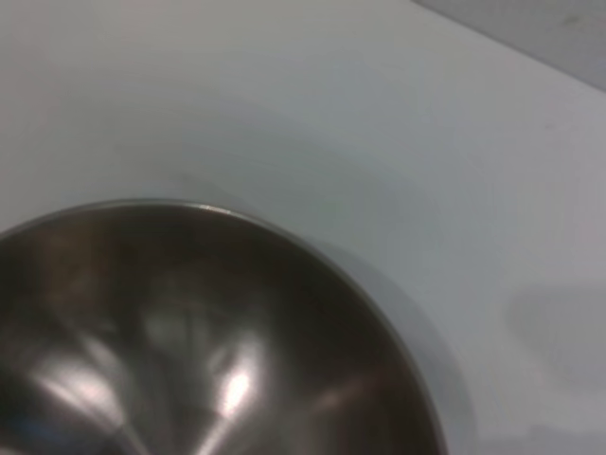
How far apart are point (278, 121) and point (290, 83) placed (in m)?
0.03

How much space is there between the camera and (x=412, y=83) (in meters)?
0.36

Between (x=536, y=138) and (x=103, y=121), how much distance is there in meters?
0.26

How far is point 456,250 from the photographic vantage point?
0.32 meters

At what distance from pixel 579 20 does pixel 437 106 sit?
0.351 ft

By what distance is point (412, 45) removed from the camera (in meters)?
0.37

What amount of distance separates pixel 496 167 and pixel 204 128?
0.18m

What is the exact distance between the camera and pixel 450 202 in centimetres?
33.3

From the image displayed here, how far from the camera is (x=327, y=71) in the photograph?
36.6 centimetres

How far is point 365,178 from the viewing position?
339 mm

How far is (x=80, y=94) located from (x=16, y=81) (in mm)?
40

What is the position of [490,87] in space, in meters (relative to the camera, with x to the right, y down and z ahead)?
(0.113, -0.089, 0.363)

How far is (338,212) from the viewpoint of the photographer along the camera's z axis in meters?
0.33

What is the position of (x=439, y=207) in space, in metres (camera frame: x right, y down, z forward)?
(0.075, -0.013, 0.332)

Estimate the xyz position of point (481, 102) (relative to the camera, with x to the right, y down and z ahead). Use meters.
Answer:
(0.107, -0.078, 0.358)

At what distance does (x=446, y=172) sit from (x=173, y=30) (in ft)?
0.66

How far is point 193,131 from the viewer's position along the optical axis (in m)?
0.35

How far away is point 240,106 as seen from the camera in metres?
0.36
